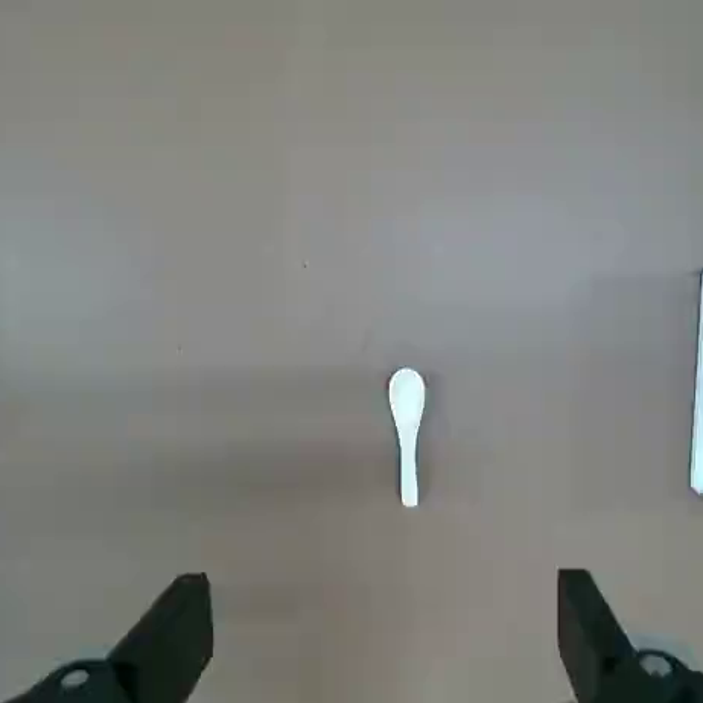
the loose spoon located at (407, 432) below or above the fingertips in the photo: above
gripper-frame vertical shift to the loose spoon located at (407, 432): 6 cm down
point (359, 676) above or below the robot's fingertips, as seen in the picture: below
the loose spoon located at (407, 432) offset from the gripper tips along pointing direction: 44 cm
